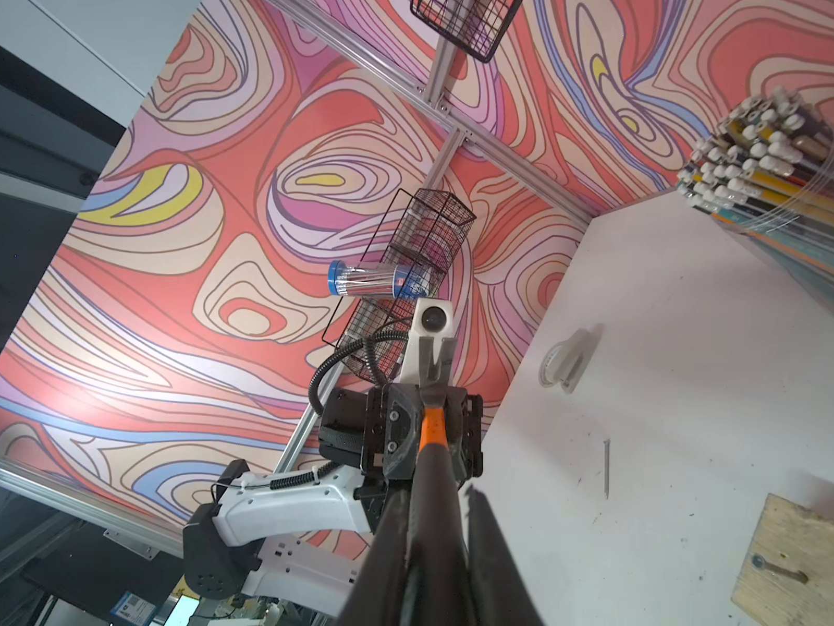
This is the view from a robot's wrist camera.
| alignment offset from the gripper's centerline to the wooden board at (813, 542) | Right 24.3 cm / down 14.1 cm. |
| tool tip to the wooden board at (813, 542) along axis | 8.3 cm. |
